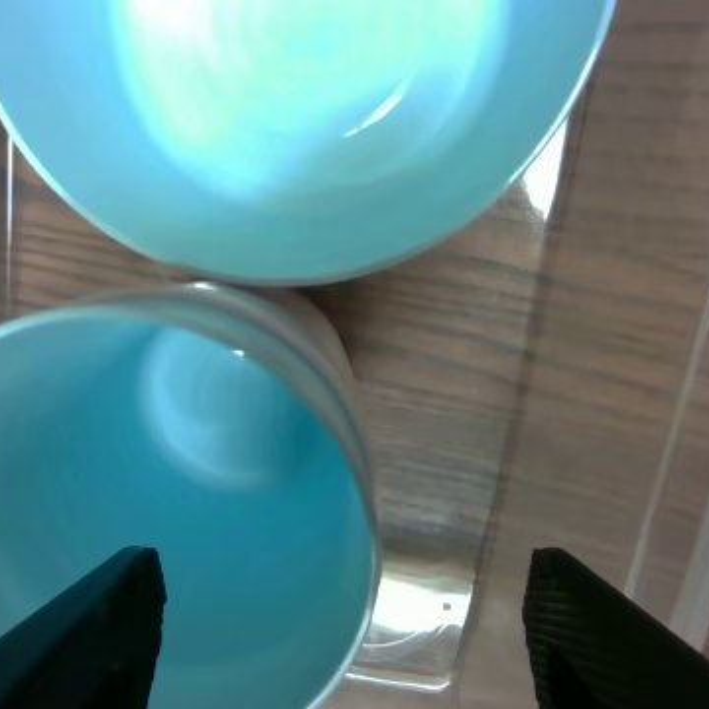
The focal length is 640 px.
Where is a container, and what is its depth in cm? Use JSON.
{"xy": [572, 347], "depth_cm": 18.5}
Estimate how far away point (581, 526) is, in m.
0.197
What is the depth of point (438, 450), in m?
0.197
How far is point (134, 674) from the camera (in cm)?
8.5
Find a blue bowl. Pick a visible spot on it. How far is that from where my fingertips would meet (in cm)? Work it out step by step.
Where the fingertips would meet: at (331, 585), depth ≈ 9.5 cm
Blue bowl: at (280, 136), depth ≈ 16.2 cm
Ahead = object depth - fingertip depth = 16.2 - 9.5 = 6.7 cm
Right of the fingertips ≈ -1.3 cm
Down from the fingertips ≈ -8.9 cm
Distance = sqrt(ahead^2 + right^2 + down^2) = sqrt(6.7^2 + (-1.3)^2 + (-8.9)^2) = 11.2 cm
